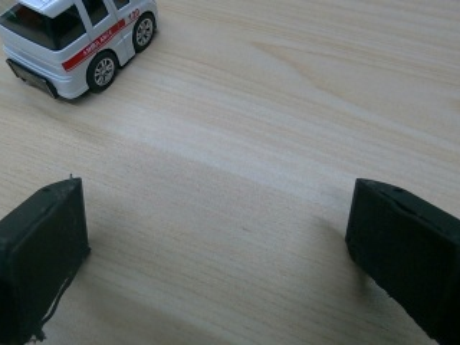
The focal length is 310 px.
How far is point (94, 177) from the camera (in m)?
0.112
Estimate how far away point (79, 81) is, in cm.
11.9
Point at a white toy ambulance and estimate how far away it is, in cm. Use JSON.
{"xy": [72, 39], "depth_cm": 10.9}
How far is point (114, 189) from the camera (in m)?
0.110
